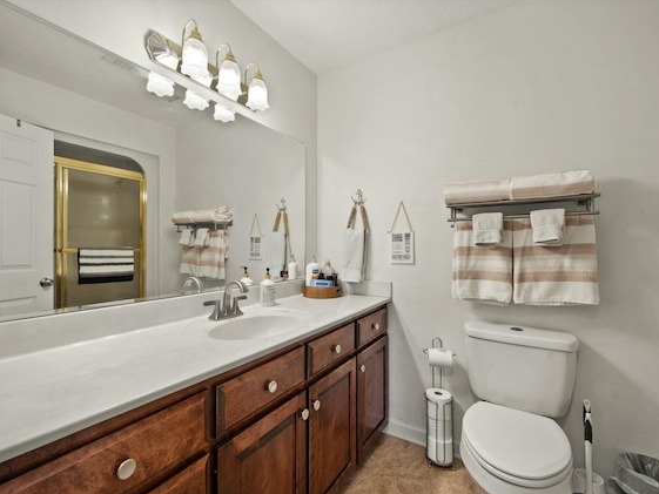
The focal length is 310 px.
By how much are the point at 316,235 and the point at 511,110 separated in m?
1.38

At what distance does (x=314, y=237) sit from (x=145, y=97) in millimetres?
1315

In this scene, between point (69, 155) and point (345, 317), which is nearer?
point (69, 155)

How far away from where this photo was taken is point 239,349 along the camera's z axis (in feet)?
3.19

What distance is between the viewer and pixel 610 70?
1.50m

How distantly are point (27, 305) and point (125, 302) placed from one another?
281mm

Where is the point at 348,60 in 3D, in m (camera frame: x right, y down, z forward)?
(0.12, -1.29, 2.15)

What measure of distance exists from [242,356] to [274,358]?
17cm

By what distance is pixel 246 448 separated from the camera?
36.3 inches

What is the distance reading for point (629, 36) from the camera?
4.80ft

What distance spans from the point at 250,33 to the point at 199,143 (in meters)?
0.81

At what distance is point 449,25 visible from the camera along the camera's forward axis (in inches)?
72.7

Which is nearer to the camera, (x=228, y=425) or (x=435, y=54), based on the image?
(x=228, y=425)

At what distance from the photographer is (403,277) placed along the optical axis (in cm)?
198

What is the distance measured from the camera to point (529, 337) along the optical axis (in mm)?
1469

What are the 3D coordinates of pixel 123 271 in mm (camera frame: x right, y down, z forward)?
(-827, 100, 1209)

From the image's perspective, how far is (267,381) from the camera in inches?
39.9

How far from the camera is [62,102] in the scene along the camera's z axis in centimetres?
104

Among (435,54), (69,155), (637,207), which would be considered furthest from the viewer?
(435,54)

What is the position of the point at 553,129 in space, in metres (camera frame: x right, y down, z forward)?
(1.12, -0.59, 1.60)

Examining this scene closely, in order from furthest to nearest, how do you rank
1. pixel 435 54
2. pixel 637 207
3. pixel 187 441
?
pixel 435 54, pixel 637 207, pixel 187 441

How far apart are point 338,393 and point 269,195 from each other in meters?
1.22
